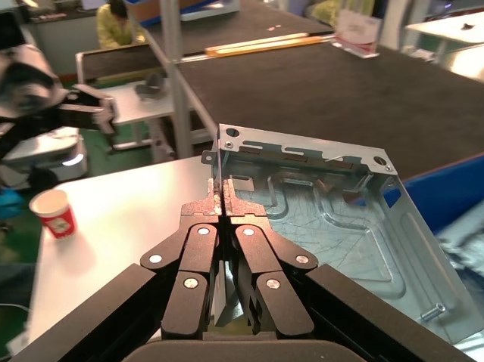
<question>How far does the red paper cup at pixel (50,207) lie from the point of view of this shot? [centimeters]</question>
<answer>That's 77.1 cm.</answer>
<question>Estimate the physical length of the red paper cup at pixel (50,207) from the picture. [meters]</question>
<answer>It's 0.126 m long.</answer>
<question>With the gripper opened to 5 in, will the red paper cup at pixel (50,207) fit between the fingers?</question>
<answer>Yes</answer>
